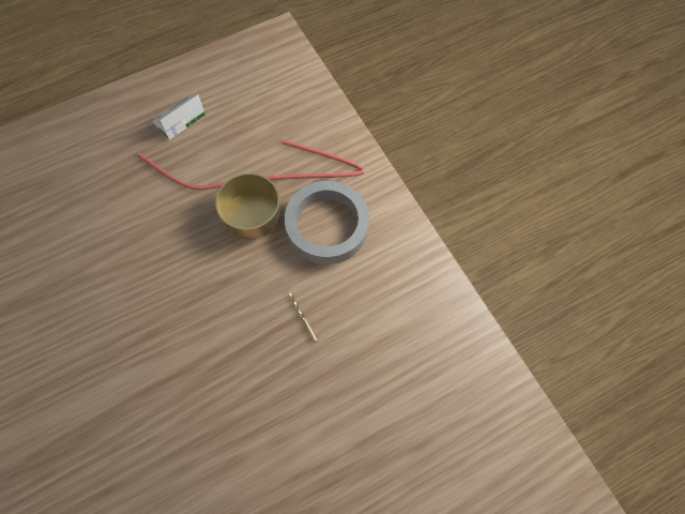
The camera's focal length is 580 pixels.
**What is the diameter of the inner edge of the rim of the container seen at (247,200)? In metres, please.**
approximately 0.072 meters

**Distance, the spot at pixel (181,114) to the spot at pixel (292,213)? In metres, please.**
approximately 0.204 meters

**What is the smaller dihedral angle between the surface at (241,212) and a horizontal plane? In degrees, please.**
approximately 0°

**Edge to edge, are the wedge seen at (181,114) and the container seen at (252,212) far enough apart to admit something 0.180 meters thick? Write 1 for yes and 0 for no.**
0

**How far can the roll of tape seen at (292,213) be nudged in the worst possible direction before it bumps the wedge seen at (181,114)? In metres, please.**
approximately 0.184 meters

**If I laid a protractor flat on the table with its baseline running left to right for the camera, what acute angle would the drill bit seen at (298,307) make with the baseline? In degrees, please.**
approximately 62°

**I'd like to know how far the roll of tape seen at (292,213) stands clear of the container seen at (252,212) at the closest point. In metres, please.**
approximately 0.007 meters

